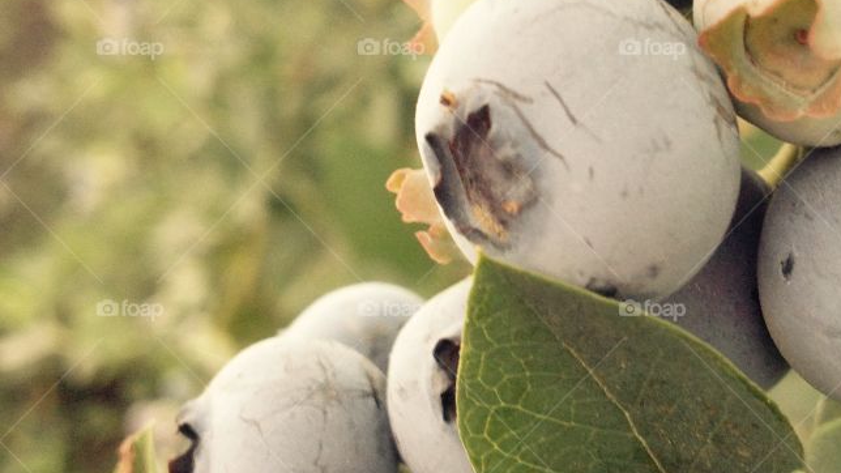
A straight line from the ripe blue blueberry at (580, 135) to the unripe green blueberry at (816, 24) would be 0.5 inches long.
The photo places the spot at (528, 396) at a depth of 3.8 inches.
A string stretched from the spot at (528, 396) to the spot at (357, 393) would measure 0.8 inches.
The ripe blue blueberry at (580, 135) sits 3.5 inches from the camera.
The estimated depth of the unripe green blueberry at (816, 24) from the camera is 3.7 inches.
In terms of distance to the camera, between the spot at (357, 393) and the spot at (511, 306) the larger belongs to the spot at (357, 393).
